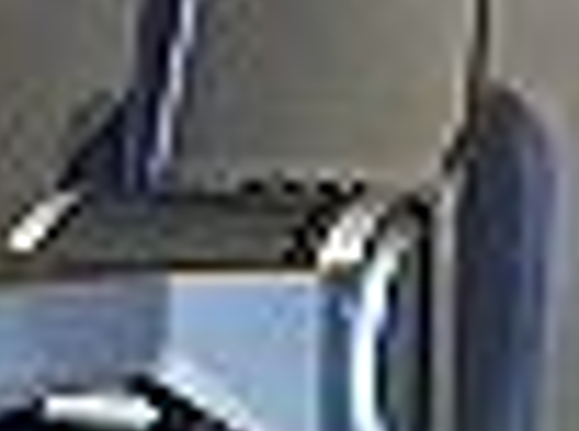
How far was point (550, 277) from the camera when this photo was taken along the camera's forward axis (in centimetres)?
41.1

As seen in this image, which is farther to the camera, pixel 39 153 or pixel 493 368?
pixel 39 153

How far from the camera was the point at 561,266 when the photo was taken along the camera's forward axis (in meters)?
0.41

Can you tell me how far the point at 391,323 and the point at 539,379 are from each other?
7.4cm

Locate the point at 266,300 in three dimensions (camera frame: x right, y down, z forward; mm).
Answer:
(-7, 29, 345)

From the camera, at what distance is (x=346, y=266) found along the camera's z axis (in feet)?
1.22

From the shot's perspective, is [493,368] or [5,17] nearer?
[493,368]

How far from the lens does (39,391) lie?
0.865 feet

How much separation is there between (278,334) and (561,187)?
14.3 centimetres

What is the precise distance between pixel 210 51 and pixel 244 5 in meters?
0.03

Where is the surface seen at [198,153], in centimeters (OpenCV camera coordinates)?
(-4.7, -3.3, 55.3)

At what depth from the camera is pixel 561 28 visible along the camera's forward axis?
42.5 cm

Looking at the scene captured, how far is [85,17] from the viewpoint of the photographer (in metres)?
0.57

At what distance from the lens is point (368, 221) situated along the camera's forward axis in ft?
1.25

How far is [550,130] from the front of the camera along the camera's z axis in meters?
0.42

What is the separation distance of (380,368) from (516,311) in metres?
0.07

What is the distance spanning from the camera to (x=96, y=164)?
21.43 inches

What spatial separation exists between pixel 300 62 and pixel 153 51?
82 millimetres

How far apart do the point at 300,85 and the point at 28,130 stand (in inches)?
6.13

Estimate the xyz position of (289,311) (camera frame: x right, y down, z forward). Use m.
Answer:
(0.001, 0.033, 0.354)
